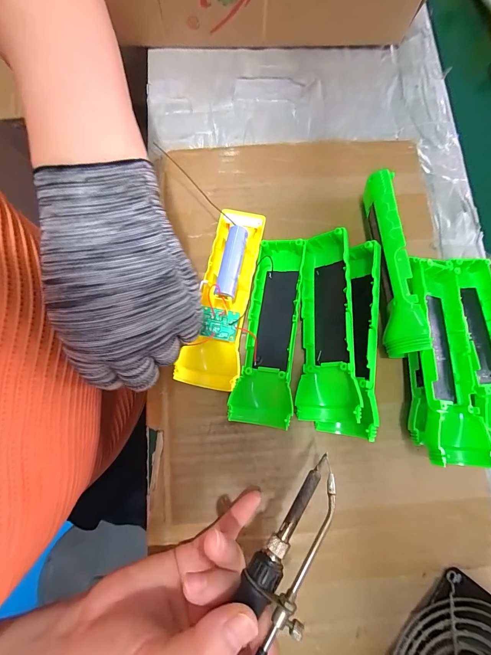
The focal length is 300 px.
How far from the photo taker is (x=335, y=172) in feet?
1.01

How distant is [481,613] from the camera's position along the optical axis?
197mm

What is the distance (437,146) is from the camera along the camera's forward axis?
31.9 cm

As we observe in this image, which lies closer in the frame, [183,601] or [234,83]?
[183,601]

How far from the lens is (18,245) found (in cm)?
19.2

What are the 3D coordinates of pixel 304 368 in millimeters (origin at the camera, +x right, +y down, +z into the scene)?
(49, 34, 250)

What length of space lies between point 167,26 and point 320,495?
0.49 m

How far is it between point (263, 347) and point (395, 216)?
0.508ft

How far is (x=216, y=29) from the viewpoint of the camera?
32.5 centimetres

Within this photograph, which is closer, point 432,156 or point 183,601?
point 183,601

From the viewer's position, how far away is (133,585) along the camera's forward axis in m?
0.20

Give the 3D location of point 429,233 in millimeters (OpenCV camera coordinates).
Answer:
(183, -94, 298)

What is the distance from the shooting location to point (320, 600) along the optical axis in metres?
0.23

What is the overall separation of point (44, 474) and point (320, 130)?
1.298ft

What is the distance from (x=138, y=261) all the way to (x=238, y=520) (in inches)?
7.81

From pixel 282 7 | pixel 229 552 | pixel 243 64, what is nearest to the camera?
pixel 229 552

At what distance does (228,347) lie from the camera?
0.26m

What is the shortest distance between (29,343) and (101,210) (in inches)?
3.86

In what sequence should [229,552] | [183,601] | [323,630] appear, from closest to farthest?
1. [229,552]
2. [183,601]
3. [323,630]

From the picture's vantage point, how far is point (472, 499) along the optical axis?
25.0cm

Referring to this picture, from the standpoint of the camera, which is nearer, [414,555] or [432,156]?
[414,555]

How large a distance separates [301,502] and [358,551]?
0.327ft

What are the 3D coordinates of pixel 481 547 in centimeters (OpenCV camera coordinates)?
(19.2, 17.9, 24.4)
